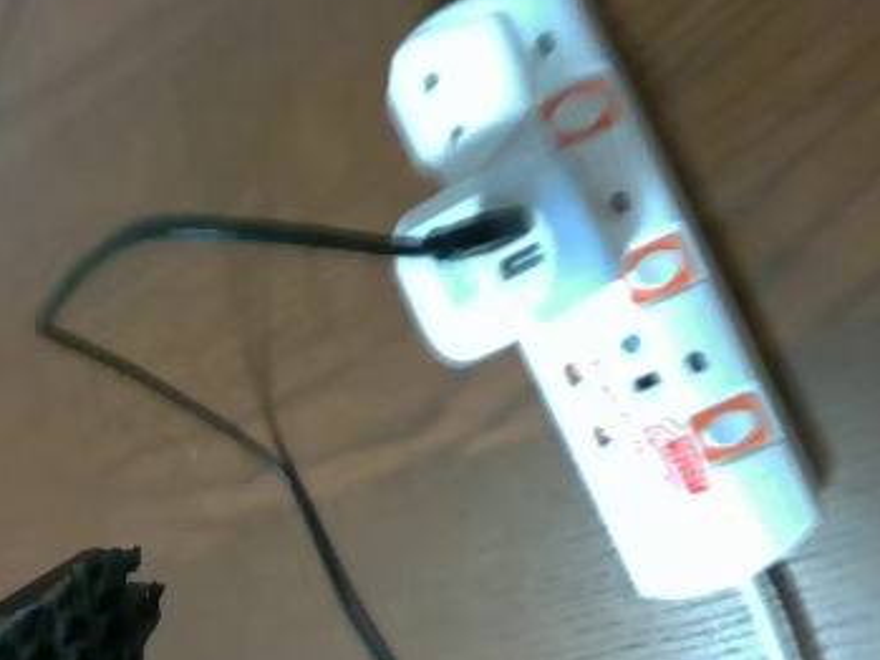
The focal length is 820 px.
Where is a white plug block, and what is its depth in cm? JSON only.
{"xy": [697, 502], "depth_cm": 26.0}
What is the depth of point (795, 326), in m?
0.263
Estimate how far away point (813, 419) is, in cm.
26.6
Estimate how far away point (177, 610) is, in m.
0.419
